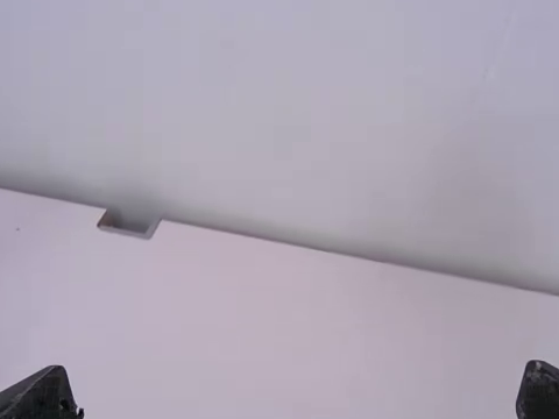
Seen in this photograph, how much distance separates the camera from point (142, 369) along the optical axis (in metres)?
0.395

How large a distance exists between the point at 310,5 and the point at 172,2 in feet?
0.369

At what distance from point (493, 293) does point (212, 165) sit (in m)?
0.322

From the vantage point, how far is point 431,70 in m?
0.363

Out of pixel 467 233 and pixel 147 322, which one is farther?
pixel 467 233

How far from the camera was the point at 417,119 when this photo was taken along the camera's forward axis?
0.393m

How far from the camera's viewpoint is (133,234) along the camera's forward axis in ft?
1.651

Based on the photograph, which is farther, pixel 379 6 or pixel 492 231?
pixel 492 231

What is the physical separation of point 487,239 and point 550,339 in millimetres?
113

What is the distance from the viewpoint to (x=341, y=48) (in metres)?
0.367

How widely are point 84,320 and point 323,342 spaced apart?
0.731ft

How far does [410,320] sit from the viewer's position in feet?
1.443

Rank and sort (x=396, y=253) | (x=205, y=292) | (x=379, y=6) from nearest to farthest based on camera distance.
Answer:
(x=379, y=6)
(x=205, y=292)
(x=396, y=253)

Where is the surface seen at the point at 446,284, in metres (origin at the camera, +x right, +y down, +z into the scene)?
(0.176, 0.079, 0.473)

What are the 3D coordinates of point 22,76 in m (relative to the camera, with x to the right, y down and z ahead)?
(-0.252, -0.131, 0.457)

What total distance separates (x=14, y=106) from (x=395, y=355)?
460 mm

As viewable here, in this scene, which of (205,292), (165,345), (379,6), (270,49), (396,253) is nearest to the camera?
(379,6)

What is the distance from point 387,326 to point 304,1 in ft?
0.972

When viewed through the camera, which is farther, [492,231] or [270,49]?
[492,231]

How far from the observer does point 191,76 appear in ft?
1.361

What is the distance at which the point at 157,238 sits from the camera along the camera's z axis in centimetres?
50.2

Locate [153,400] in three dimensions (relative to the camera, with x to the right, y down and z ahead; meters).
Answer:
(-0.105, 0.159, 0.376)

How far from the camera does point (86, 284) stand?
0.454m
